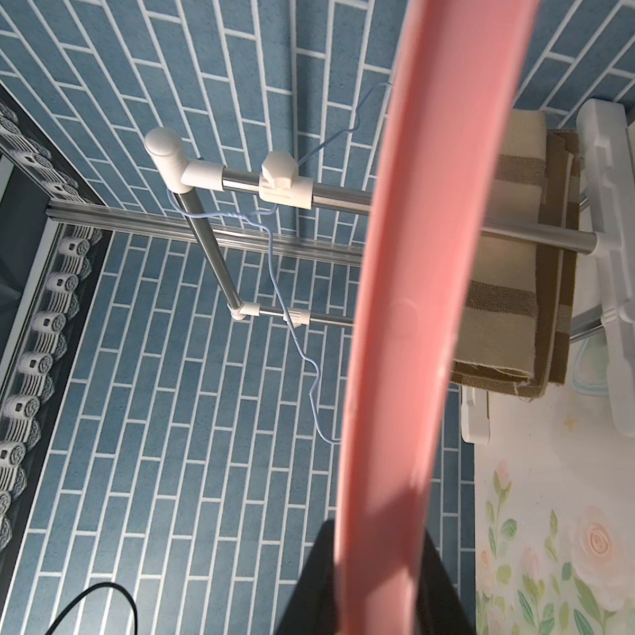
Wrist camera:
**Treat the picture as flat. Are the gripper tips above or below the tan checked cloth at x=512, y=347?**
below

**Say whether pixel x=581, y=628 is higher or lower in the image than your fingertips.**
lower

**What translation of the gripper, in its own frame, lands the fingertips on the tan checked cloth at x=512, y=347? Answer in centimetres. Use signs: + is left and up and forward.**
(-15.1, -9.3, 26.1)

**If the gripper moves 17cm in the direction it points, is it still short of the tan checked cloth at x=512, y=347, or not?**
yes

